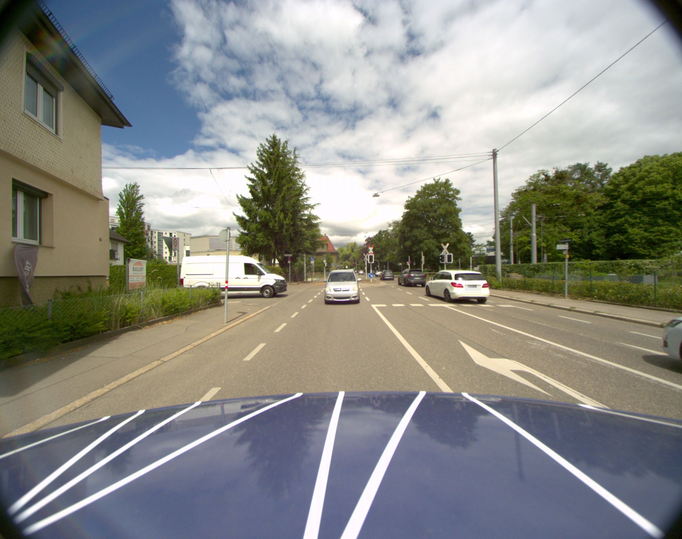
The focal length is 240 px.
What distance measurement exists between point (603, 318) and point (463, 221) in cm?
3809

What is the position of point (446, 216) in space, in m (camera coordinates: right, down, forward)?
(17.60, -9.27, 40.31)

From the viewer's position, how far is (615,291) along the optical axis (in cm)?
999

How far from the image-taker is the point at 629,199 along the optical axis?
33195mm

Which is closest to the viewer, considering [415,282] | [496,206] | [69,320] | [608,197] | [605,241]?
[69,320]

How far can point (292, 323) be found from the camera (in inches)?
310

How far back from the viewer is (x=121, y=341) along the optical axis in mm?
5544

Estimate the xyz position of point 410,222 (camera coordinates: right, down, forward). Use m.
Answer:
(12.46, -8.97, 43.63)

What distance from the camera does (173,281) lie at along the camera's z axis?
2134cm

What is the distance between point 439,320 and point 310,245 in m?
23.3

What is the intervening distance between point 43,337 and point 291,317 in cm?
578

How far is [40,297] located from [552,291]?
66.8 ft

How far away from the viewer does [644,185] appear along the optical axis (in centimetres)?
3152

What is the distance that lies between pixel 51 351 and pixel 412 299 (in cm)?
1278

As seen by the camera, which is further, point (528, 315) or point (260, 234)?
point (260, 234)

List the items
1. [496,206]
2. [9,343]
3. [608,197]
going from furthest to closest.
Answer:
[608,197] → [496,206] → [9,343]

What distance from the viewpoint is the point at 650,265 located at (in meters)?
18.4

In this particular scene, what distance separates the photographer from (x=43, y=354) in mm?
4060

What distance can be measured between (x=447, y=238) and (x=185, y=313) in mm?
39634

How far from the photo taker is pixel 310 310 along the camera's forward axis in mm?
10096

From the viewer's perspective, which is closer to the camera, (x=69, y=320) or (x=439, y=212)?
(x=69, y=320)

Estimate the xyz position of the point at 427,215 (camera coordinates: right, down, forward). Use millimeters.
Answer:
(15022, -9914, 42049)

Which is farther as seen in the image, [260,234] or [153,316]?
[260,234]
